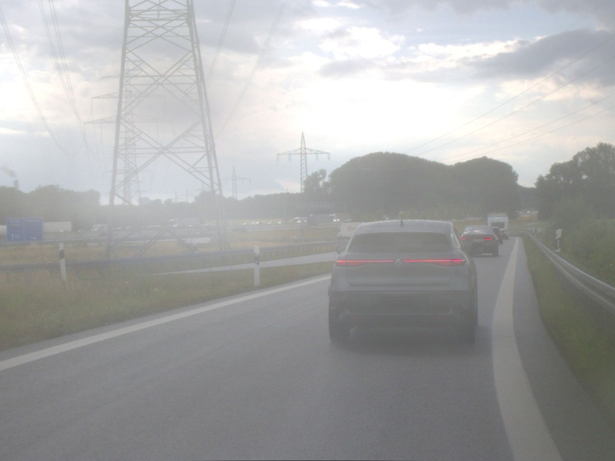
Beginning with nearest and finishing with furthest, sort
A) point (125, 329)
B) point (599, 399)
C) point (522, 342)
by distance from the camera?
1. point (599, 399)
2. point (522, 342)
3. point (125, 329)

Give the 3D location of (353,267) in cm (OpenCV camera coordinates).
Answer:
(52, 42, 1480)

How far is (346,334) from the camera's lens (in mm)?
14819

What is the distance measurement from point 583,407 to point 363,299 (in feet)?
14.4

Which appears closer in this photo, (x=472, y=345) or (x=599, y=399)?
(x=599, y=399)

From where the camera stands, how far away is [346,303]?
14803 millimetres

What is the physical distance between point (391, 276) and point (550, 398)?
3.81 m

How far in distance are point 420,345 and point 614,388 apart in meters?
3.33

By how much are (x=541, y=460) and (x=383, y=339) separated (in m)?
6.38

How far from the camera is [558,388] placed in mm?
11735

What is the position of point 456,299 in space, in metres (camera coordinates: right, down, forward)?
(1.66, 0.77, 14.71)

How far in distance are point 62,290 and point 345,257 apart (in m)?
15.4

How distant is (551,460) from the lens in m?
8.40

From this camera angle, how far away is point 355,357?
14800 mm

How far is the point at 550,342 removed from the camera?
16.3 meters

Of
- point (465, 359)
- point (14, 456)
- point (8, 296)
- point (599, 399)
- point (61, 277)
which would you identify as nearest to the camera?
point (14, 456)

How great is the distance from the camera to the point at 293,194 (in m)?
14.8

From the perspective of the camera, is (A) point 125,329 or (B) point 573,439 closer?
(B) point 573,439

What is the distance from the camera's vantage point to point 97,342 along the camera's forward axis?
16.3m

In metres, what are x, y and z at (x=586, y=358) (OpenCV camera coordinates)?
(2.99, 1.36, 14.14)

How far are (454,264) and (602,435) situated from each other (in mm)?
5338

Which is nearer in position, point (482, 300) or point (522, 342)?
point (482, 300)

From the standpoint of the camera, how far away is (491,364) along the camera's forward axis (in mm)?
14502
